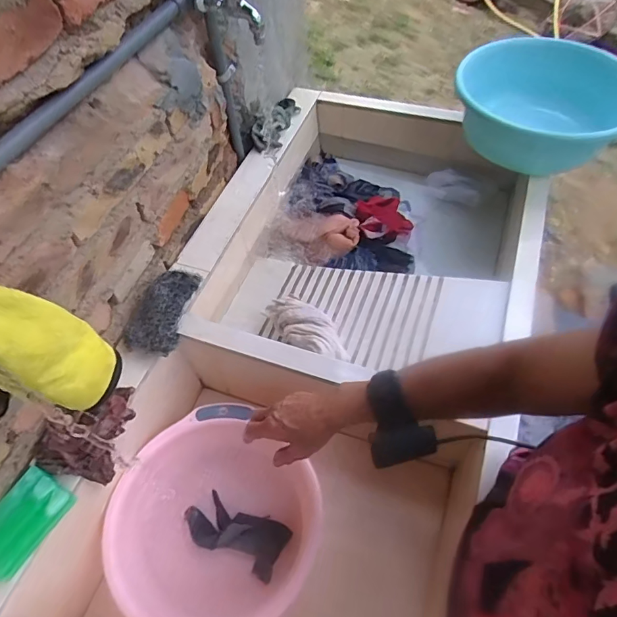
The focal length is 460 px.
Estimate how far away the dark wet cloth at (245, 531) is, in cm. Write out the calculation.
Edges: (186, 509), (278, 556)
True size ~ 15.6 cm
Size in pixels = sqrt((278 - 186)**2 + (556 - 509)**2) = 103 px
Distance from the camera = focal length * true size / size in pixels = 460 * 15.6 / 103 = 69.7 cm
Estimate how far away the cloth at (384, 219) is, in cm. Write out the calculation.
Edges: (359, 225), (413, 225)
True size ~ 11.4 cm
Size in pixels = 413 - 359 = 54 px
Distance from the camera = focal length * true size / size in pixels = 460 * 11.4 / 54 = 97.1 cm
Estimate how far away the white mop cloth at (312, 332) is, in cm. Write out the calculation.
Edges: (265, 311), (343, 347)
True size ~ 14.3 cm
Size in pixels = sqrt((343 - 265)**2 + (347 - 311)**2) = 86 px
Distance from the camera = focal length * true size / size in pixels = 460 * 14.3 / 86 = 76.5 cm
